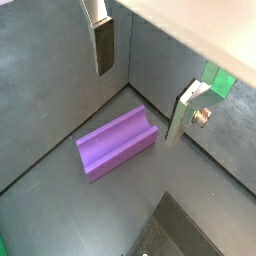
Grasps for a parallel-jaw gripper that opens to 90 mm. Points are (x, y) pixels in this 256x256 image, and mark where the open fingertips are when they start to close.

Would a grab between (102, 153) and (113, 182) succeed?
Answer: Yes

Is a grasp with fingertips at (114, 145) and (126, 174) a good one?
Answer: Yes

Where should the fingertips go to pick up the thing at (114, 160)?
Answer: [[117, 144], [128, 172]]

